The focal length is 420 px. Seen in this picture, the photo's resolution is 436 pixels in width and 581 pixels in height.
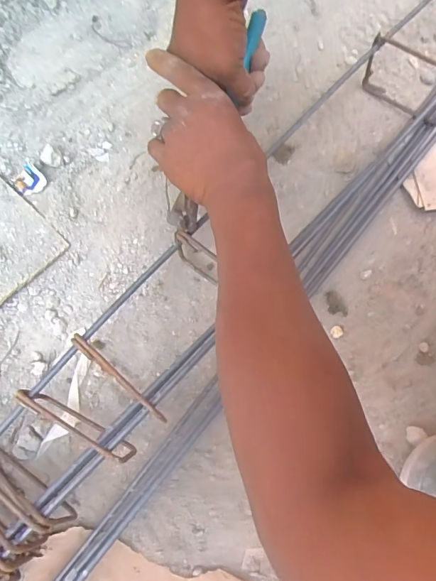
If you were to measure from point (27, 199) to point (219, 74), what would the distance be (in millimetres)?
265

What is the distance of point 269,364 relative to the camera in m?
0.24

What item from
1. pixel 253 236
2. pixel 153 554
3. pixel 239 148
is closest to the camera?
pixel 253 236

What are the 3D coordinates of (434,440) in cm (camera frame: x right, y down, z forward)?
(20.0, 13.8, 39.1)

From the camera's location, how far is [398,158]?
496mm

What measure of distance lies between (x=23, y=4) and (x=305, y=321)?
0.59 metres

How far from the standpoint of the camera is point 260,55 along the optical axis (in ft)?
1.27

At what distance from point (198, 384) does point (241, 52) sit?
30.8 centimetres

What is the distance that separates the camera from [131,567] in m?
0.38

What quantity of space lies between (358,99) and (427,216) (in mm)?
173

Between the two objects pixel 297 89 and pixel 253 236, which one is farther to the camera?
pixel 297 89

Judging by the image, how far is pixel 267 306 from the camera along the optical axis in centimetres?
25.7

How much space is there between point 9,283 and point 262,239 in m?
0.30

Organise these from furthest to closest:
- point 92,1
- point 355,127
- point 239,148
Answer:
point 92,1, point 355,127, point 239,148

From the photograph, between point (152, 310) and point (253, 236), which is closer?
point (253, 236)

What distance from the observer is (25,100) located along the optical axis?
0.52 metres

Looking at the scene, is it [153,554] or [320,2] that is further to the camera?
[320,2]

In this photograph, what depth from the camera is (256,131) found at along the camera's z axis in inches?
20.08

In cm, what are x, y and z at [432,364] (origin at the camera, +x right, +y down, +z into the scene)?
(22.5, 7.8, 44.5)

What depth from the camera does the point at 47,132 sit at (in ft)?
1.67

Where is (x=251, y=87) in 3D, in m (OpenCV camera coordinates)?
(0.030, -0.180, 0.375)

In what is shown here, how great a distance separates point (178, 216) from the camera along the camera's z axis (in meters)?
0.40

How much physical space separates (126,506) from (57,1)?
63.0 cm
